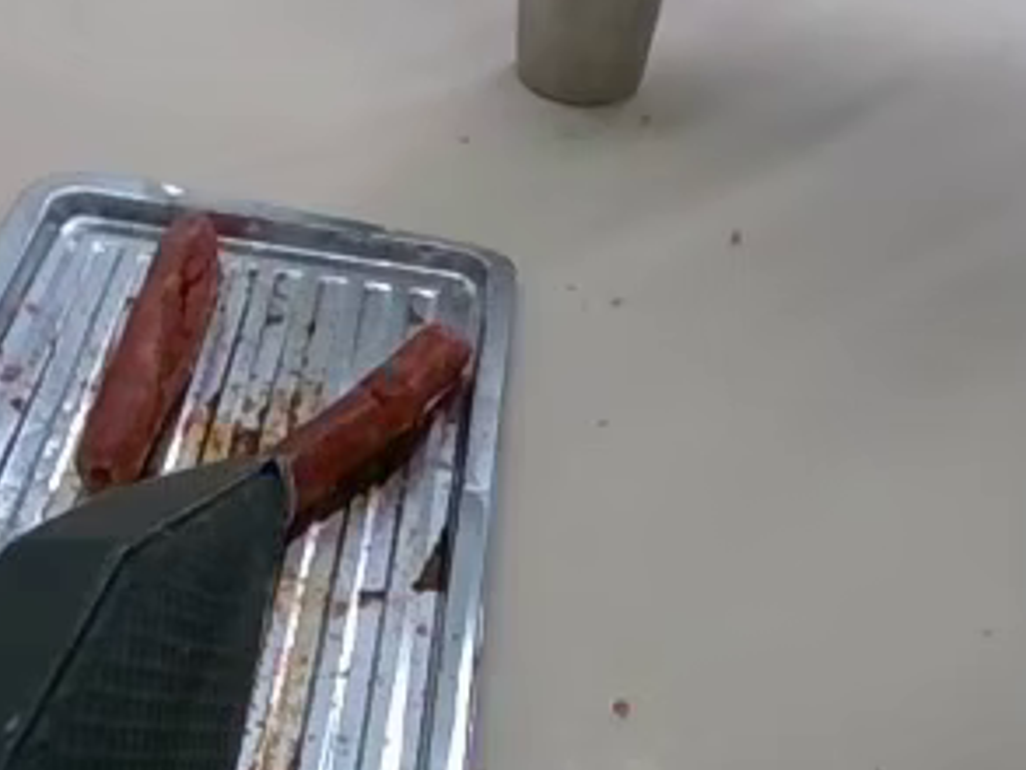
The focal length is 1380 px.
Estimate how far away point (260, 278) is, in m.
0.385
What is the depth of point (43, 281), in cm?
37.3
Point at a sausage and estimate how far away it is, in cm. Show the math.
Pixel: (365, 432)
Edge pixels: (347, 392), (401, 460)
Size in the image = sqrt((401 - 347)^2 + (460 - 392)^2) = 87 px
Real size: about 2.2 cm
Depth = focal length * real size / size in the image = 1380 * 2.2 / 87 = 34.9 cm
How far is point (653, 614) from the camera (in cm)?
33.1
